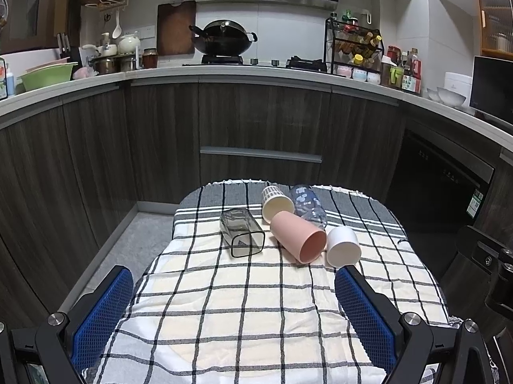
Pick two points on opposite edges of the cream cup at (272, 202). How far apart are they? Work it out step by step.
Real size ≈ 6.2 cm
Edge pixels: (261, 208), (287, 196)
Size in the image = √((287 − 261)² + (208 − 196)²) = 29 px
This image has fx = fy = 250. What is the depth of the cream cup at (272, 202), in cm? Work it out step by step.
Distance from the camera = focal length × real size ÷ size in the image = 250 × 6.2 ÷ 29 = 53.4 cm
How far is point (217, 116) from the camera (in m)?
1.05
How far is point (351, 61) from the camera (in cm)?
114.2
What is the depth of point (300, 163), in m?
1.12
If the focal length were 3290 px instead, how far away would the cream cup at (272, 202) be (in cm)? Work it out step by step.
Distance from the camera = focal length × real size ÷ size in the image = 3290 × 6.2 ÷ 29 = 703.4 cm
